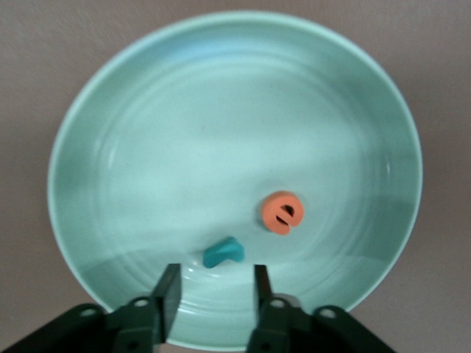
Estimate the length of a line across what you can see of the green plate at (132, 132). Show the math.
Physical size ~ 19.2 cm
Edge pixels: (57, 244), (409, 112)
Size in pixels = sqrt((409 - 57)**2 + (244 - 112)**2) = 376 px
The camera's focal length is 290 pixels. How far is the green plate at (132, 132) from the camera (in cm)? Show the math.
Depth = focal length * physical size / size in pixels = 290 * 19.2 / 376 = 14.8 cm
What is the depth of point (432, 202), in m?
0.19
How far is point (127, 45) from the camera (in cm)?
14.3
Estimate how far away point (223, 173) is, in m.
0.17
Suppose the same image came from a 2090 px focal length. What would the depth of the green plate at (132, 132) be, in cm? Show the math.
Depth = focal length * physical size / size in pixels = 2090 * 19.2 / 376 = 106.7 cm
